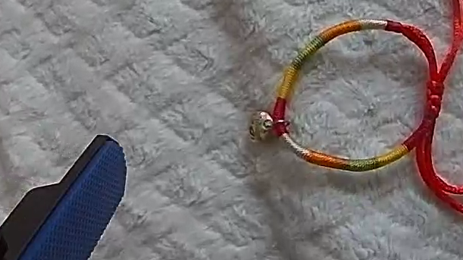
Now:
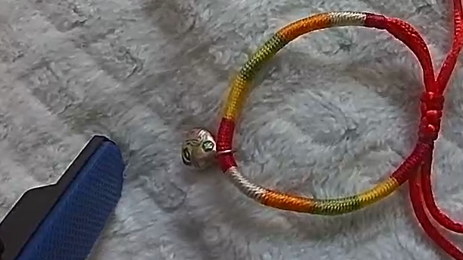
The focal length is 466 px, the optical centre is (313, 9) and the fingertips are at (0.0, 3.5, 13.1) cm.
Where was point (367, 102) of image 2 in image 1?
[383, 87]
